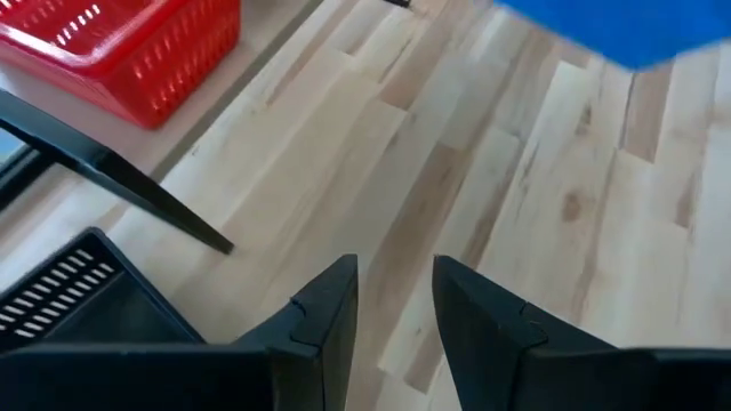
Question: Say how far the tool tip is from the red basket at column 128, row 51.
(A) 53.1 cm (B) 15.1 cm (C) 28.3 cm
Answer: B

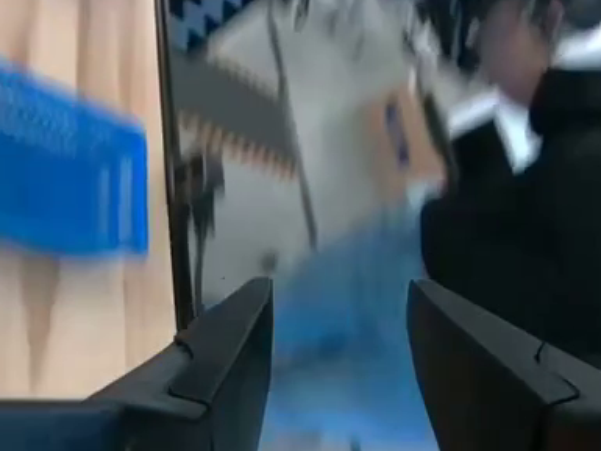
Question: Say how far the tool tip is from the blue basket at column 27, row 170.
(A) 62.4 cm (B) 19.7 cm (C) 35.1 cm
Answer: C

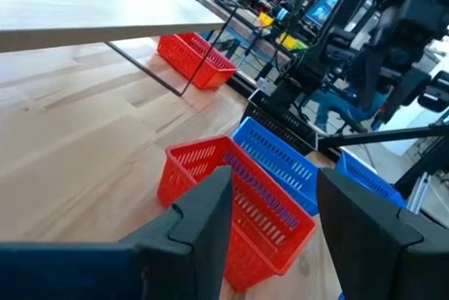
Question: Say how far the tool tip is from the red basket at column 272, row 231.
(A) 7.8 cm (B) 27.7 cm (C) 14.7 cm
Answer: B

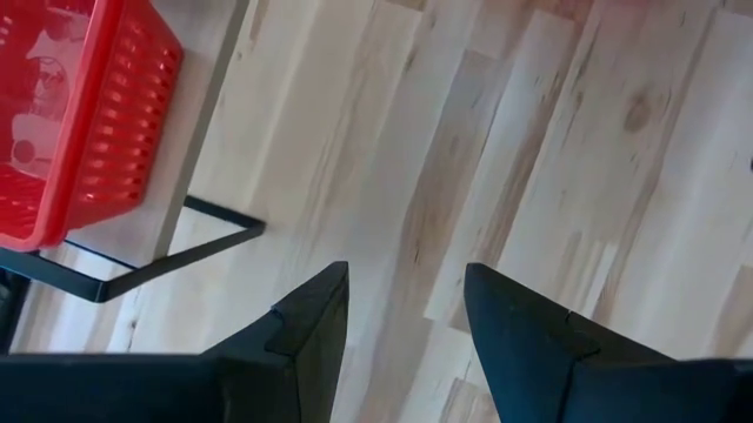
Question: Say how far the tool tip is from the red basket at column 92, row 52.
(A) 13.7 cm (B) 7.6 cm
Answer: A

